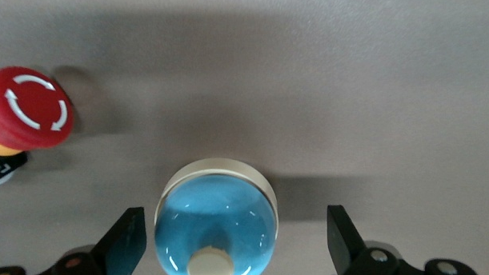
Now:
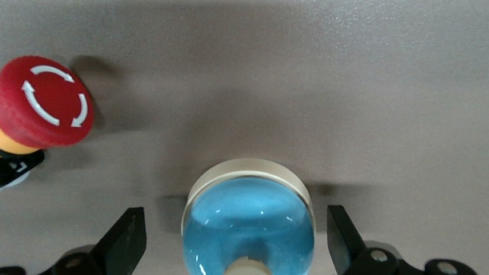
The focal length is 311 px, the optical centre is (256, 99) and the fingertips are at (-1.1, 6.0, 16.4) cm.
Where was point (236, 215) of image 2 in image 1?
[202, 209]
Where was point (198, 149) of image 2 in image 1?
[172, 149]
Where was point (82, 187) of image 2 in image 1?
[63, 187]
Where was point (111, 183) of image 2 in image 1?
[90, 183]
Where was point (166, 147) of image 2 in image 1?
[141, 148]
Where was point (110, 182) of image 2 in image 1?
[89, 182]
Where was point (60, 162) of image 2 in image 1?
[42, 163]
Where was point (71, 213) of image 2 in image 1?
[53, 212]
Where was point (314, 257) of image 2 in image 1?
[276, 246]
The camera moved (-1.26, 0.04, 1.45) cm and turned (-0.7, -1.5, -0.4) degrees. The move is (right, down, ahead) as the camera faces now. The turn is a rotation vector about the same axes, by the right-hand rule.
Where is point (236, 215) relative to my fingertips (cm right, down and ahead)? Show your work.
Same point in image 1: (202, 209)
Lens distortion: small
With the camera's turn undone = (202, 209) rotated by (0.7, 1.5, 0.4) degrees = (210, 204)
Shift in x = 210 - 236 = -26 px
Pixels from centre = 210 - 256 = -46 px
Depth = (focal length * move right - pixels from centre * move ahead) / shift = (311 * (-1.26) - (-46) * 1.45) / (-26) = (-391.86 - (-66.7)) / (-26) = -325.16 / (-26) = 12.5 cm
Right of the camera = (x - centre x) * depth / focal length = (236 - 256) * 12.5 / 311 = -0.8 cm
Down from the camera = (y - centre y) * depth / focal length = (215 - 99) * 12.5 / 311 = 4.7 cm
Offset = (right, down, depth) - fingertips = (-0.8, 4.7, 12.5) - (-1.1, 6.0, 16.4) = (0.3, -1.3, -3.9) cm
Between the fingers? maybe
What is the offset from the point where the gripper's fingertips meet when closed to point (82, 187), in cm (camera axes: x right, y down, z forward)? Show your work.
Same point in image 1: (63, 187)
Lens distortion: small
With the camera's turn undone = (63, 187) rotated by (0.7, 1.5, 0.4) degrees = (74, 180)
Shift in x = 74 - 82 = -8 px, too small to triangulate
Depth: about 15.1 cm
Right of the camera = (x - centre x) * depth / focal length = (82 - 256) * 15.1 / 311 = -8.4 cm
Down from the camera = (y - centre y) * depth / focal length = (187 - 99) * 15.1 / 311 = 4.3 cm
Offset = (right, down, depth) - fingertips = (-8.4, 4.3, 15.1) - (-1.1, 6.0, 16.4) = (-7.3, -1.7, -1.3) cm
Between the fingers? no
